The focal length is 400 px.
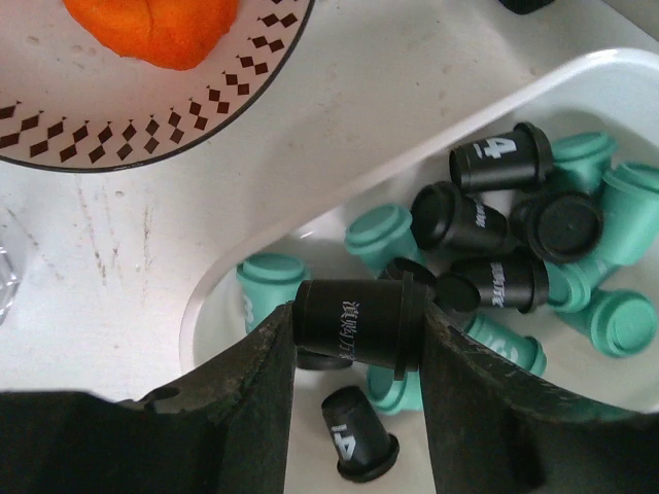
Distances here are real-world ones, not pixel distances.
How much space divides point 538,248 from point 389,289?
0.326 feet

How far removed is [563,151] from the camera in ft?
0.65

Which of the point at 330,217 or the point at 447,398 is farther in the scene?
the point at 330,217

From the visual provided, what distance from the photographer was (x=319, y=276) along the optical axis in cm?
21.9

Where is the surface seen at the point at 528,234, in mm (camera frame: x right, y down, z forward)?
(94, -7, 190)

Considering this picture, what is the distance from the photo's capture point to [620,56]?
0.15 metres

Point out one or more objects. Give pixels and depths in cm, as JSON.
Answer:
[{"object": "orange", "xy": [154, 62], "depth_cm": 16.3}, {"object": "basket", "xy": [412, 154], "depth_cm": 15.3}, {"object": "black capsule", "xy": [358, 321], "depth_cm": 13.0}]

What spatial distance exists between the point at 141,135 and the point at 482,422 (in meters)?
0.17

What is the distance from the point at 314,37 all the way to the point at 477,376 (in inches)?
7.20

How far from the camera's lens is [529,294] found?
201 millimetres

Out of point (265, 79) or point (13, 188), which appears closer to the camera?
point (265, 79)

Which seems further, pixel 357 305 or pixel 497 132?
pixel 497 132

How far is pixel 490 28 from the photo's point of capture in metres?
0.21

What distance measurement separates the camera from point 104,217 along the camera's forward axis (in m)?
0.21

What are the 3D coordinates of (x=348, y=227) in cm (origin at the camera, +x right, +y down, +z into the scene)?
(0.9, -1.0, 20.4)

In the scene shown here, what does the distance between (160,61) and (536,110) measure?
0.613 feet

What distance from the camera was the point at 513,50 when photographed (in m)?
0.21

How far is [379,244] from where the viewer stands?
0.614ft
